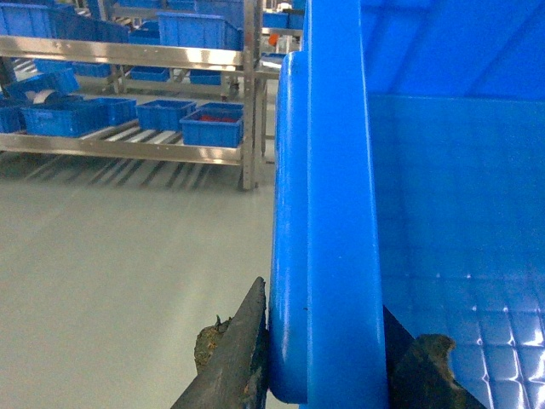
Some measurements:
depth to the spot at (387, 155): 269 mm
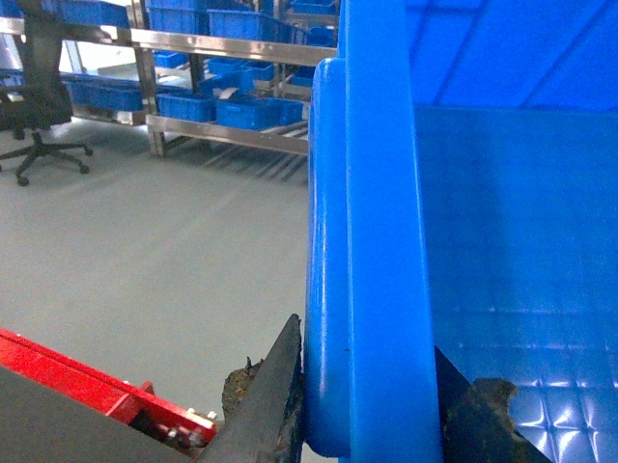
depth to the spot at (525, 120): 285 mm
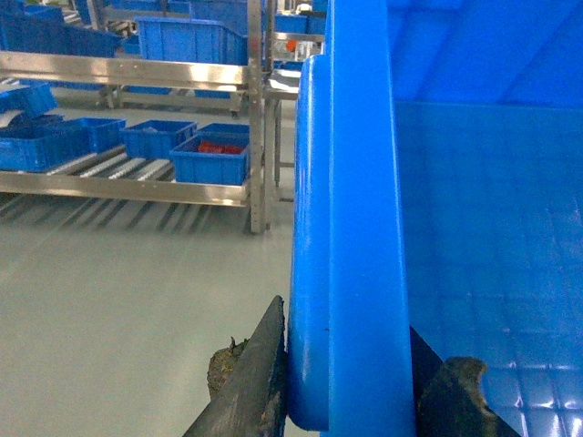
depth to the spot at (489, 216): 258 mm
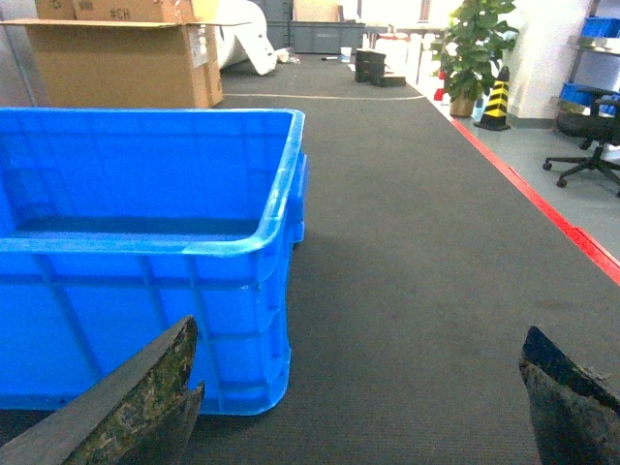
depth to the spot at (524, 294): 442 mm
